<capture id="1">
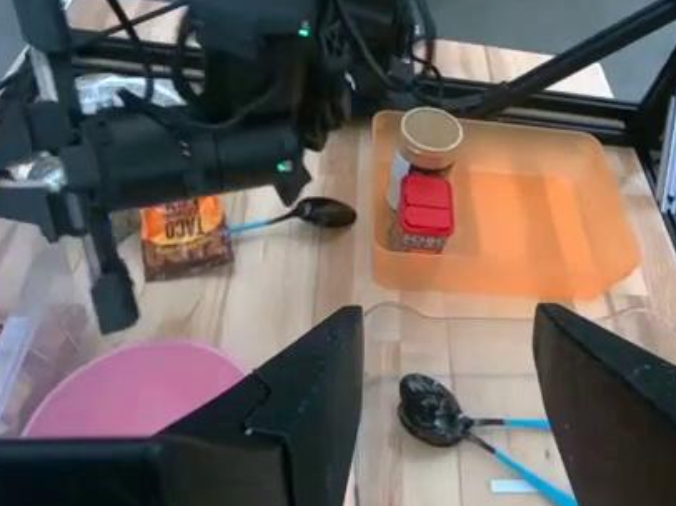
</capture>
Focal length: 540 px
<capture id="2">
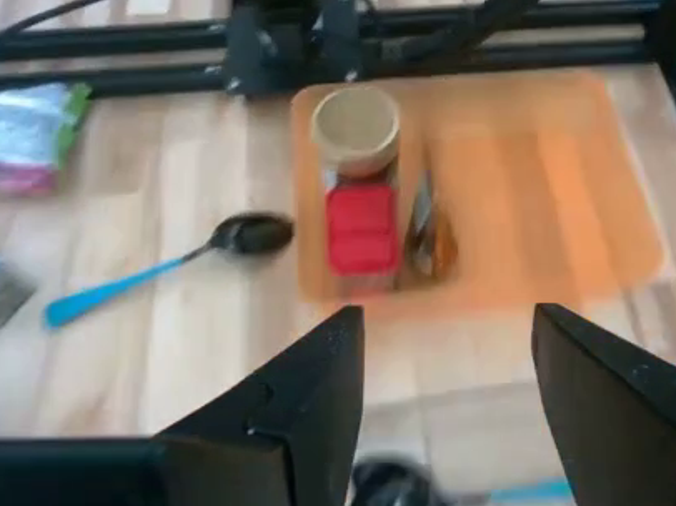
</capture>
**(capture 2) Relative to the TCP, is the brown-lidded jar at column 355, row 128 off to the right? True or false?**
False.

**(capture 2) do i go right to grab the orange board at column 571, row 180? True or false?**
True.

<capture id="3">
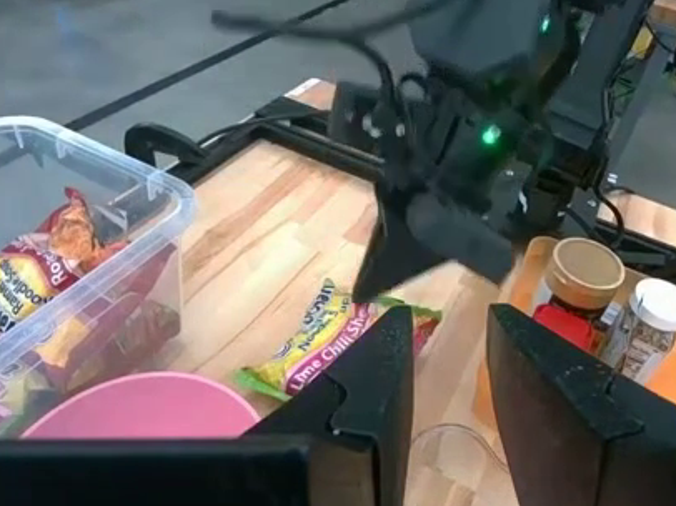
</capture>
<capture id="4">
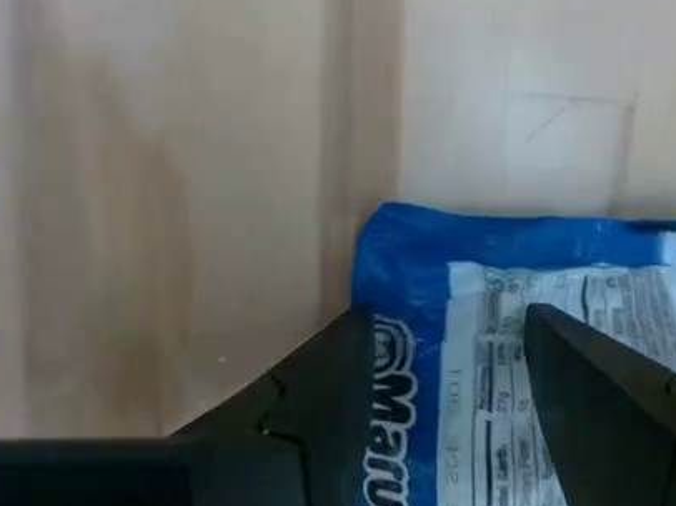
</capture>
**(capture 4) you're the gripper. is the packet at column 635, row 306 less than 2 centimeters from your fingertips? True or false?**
False.

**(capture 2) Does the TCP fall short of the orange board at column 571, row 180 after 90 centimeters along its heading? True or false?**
False.

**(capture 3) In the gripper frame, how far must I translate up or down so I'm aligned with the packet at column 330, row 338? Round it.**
Down by 18 centimeters.

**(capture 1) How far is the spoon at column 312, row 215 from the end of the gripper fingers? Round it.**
44 centimeters.

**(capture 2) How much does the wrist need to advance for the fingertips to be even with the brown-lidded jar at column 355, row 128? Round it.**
27 centimeters.

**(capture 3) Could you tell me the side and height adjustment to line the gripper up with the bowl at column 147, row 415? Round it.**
Left by 18 centimeters, then down by 17 centimeters.

